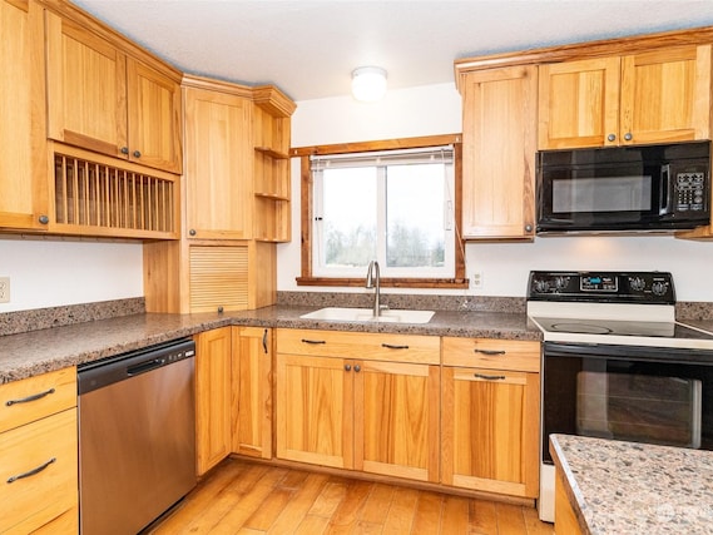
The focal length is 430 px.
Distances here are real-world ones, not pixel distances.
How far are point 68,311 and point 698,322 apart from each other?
128 inches

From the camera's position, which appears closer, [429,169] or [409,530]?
[409,530]

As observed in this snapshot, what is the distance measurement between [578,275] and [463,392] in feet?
3.15

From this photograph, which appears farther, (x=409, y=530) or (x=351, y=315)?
(x=351, y=315)

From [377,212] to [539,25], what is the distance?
1353mm

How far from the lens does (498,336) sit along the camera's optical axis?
6.70 feet

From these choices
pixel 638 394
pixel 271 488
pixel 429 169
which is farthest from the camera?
pixel 429 169

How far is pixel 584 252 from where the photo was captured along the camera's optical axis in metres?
2.46

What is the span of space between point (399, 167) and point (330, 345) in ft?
4.24

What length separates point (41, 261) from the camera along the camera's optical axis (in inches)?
80.4

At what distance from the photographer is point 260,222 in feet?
9.14

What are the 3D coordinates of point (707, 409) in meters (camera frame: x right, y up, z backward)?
(1.44, -0.58, -1.78)

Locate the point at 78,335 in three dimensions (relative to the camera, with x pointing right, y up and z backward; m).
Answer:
(-1.24, -0.30, -1.88)

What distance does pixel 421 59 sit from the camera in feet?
7.80

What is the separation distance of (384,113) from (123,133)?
5.12 feet

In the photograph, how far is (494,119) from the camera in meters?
2.27

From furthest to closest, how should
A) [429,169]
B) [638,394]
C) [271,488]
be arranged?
1. [429,169]
2. [271,488]
3. [638,394]

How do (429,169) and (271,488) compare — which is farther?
(429,169)

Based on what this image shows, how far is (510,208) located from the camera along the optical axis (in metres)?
2.27

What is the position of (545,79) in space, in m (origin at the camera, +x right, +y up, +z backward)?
(0.96, 0.95, -2.18)

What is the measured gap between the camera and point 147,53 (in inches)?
85.4

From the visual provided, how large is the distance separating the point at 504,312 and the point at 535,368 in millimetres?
614

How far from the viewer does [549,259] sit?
8.26 ft
